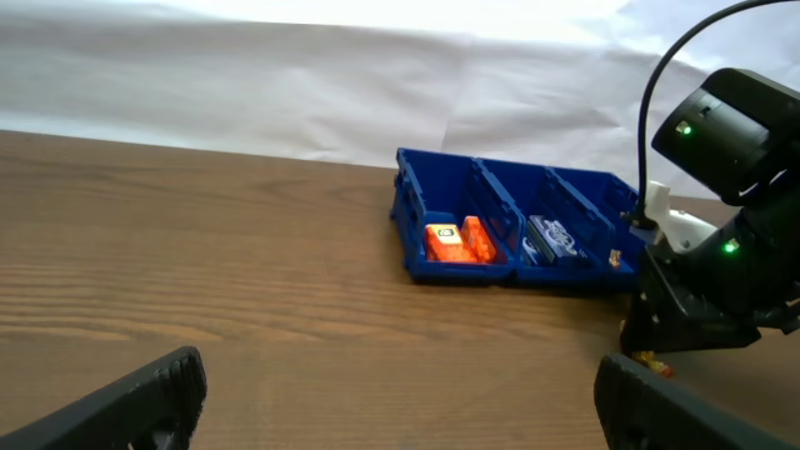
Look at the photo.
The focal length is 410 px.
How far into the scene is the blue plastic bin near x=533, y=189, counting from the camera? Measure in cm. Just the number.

52.6

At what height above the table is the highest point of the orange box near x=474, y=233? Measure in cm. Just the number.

4.2

